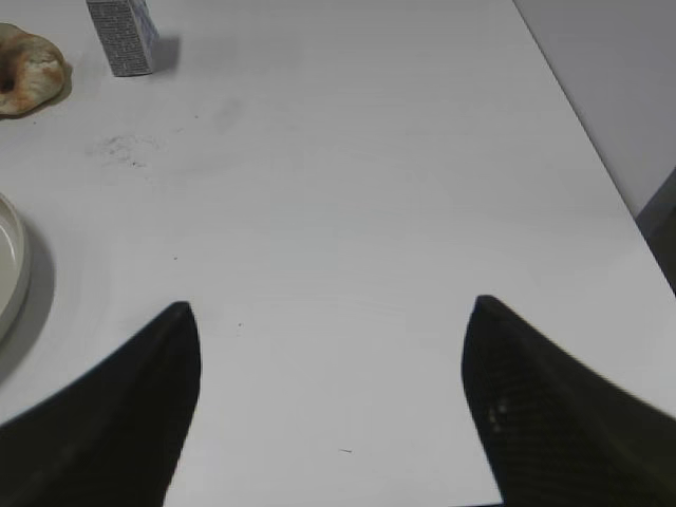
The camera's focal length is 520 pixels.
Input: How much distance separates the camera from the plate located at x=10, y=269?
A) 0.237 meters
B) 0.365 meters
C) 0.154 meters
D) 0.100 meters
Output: B
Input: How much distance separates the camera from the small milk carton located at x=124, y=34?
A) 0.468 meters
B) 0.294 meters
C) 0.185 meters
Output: A
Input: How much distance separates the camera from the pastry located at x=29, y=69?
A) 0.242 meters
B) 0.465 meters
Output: B
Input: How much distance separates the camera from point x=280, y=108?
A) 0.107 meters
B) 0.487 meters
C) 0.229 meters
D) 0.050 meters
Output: B
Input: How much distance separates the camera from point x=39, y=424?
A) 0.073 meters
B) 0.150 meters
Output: A
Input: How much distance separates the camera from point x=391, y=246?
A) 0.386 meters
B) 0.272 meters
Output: A
